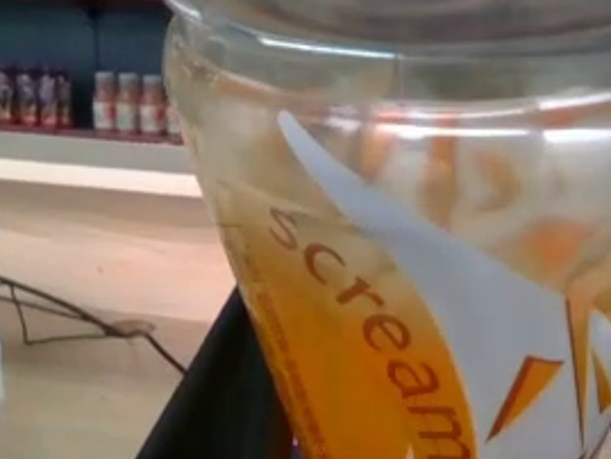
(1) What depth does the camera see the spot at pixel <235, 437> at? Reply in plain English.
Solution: It's about 9 centimeters away.
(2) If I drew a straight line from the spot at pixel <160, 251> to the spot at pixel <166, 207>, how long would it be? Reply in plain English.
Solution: Looks like 5 centimeters.
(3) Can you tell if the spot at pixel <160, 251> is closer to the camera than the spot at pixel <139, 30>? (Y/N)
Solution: Y
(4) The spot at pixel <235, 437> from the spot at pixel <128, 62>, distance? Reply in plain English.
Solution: It comes to 240 centimeters.
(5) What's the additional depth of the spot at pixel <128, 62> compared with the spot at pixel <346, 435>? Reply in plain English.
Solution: 229 centimeters.
